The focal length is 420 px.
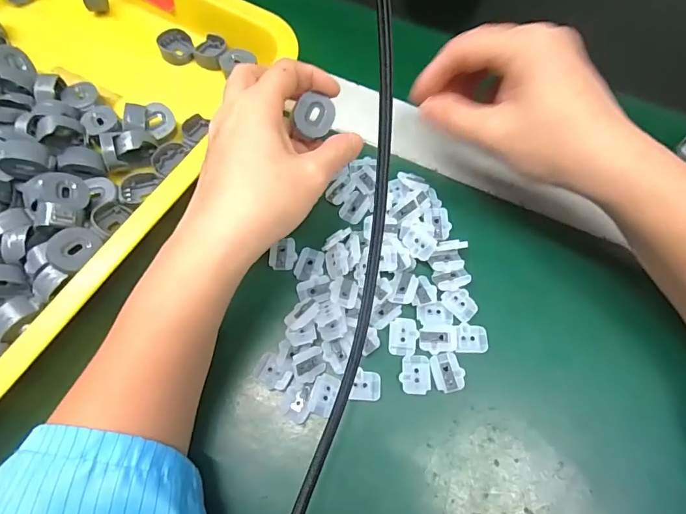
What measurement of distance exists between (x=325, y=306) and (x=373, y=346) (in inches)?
1.44

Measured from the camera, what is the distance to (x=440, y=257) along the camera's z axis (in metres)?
0.262

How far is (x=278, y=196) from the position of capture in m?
0.207

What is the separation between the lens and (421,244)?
0.262m

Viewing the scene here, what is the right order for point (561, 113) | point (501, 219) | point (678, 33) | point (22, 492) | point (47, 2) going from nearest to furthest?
point (22, 492) → point (561, 113) → point (501, 219) → point (47, 2) → point (678, 33)

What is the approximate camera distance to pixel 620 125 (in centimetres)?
20.1

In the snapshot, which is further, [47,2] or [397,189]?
[47,2]

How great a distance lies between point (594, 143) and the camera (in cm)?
20.0

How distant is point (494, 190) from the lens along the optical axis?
0.963ft

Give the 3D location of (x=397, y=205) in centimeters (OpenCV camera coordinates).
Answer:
(3.7, -3.5, 28.2)

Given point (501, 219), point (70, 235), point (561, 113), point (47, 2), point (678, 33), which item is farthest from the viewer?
point (678, 33)

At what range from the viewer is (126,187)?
11.05 inches

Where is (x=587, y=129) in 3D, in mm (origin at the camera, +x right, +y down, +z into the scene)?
(116, -61, 200)

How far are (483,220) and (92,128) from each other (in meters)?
0.276

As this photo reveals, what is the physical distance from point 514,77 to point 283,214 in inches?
5.30

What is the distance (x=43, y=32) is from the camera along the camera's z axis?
0.358m

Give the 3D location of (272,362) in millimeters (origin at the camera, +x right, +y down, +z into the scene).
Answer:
(-40, 60, 242)

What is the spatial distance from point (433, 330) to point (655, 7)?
18.39 inches

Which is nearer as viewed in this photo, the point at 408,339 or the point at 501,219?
the point at 408,339

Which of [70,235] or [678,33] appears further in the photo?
[678,33]

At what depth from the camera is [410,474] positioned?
23.0 centimetres

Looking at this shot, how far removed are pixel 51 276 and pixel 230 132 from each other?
139 millimetres

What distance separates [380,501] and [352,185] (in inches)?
7.50
